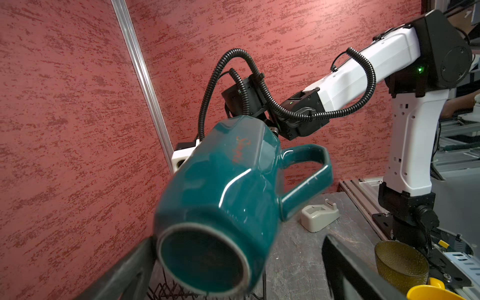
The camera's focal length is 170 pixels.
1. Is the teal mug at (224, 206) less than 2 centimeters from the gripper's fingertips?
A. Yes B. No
B
